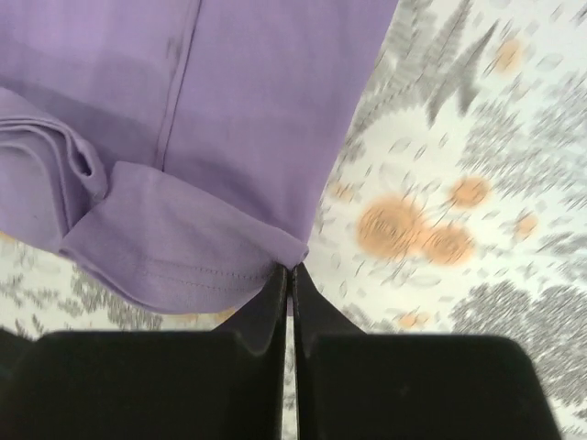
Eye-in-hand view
1. Compare the depth of point (66, 101) and point (322, 20). Which is farther? Reply in plain English.
Between point (322, 20) and point (66, 101), the one that lies farther from the camera is point (66, 101).
2. Compare the depth of point (136, 89) and point (335, 324). Which is farther? Reply in plain English.
Between point (335, 324) and point (136, 89), the one that lies farther from the camera is point (136, 89).
3. Compare the depth of point (226, 223) and point (405, 225). Which is farther? Reply in plain English.
Between point (405, 225) and point (226, 223), the one that lies farther from the camera is point (405, 225).
